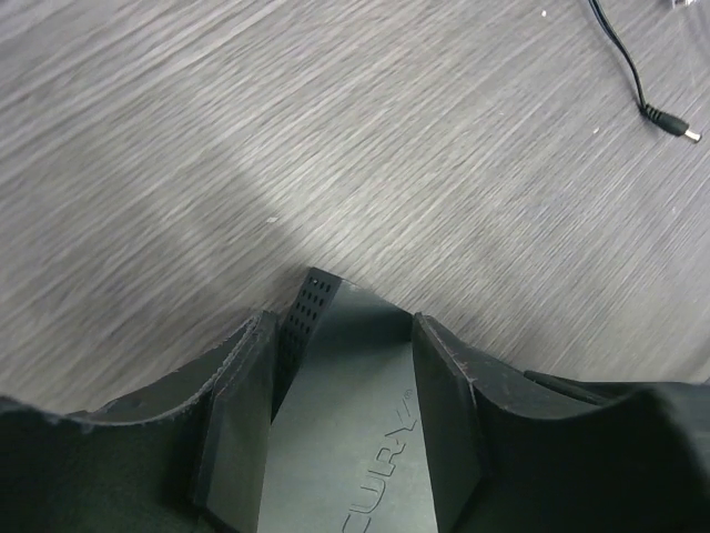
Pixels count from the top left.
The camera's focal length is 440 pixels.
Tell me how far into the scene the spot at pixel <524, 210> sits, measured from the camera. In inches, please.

The spot at pixel <524, 210> sits about 8.0 in away.

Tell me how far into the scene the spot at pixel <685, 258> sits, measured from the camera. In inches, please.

The spot at pixel <685, 258> sits about 10.9 in away.

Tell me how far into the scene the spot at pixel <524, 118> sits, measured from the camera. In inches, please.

The spot at pixel <524, 118> sits about 7.7 in away.

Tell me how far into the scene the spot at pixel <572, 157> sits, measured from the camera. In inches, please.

The spot at pixel <572, 157> sits about 8.4 in away.

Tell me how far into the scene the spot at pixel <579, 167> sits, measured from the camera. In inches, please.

The spot at pixel <579, 167> sits about 8.6 in away.

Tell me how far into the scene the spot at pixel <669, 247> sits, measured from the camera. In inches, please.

The spot at pixel <669, 247> sits about 10.5 in away.

